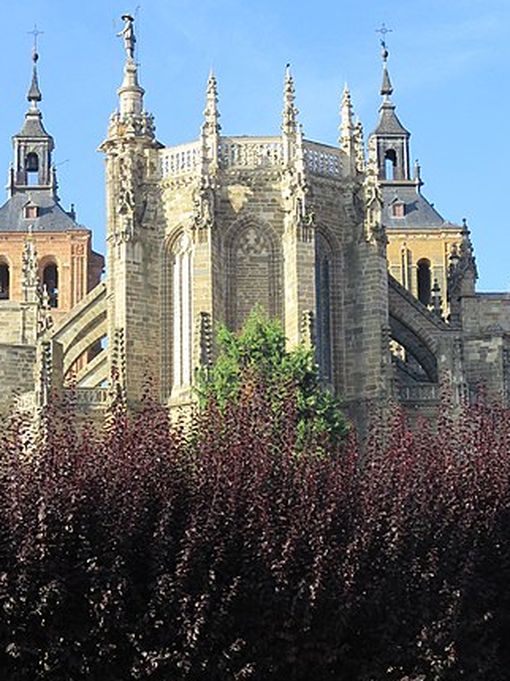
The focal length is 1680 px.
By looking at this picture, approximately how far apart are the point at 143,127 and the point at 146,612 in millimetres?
34647

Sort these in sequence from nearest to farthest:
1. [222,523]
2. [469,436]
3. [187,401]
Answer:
[222,523], [469,436], [187,401]

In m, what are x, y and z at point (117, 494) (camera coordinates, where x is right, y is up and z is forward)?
(-2.39, -2.69, 29.38)

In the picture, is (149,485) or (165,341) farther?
(165,341)

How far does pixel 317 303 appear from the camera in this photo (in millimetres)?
59264

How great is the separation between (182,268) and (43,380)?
6.29m

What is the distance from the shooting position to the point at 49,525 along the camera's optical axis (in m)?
28.0

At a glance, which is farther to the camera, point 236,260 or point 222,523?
point 236,260

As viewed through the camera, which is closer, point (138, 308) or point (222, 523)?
point (222, 523)

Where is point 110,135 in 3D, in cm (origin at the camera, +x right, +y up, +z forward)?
(-525, 744, 6077)

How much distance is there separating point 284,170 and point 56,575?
32861 millimetres

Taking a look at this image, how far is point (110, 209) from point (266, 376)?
12528 mm

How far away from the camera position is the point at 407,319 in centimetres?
6282

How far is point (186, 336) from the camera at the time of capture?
58144mm

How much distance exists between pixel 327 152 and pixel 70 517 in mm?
33745

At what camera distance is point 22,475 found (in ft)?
96.5

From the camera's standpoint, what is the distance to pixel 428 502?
31.8 metres

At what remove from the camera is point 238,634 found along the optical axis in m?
28.6

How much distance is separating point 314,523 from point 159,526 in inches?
113

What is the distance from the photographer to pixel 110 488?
96.4 ft

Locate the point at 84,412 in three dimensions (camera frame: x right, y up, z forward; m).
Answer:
(-5.86, -2.48, 57.85)

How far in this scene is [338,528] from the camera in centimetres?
3068

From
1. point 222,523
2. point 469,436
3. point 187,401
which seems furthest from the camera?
point 187,401
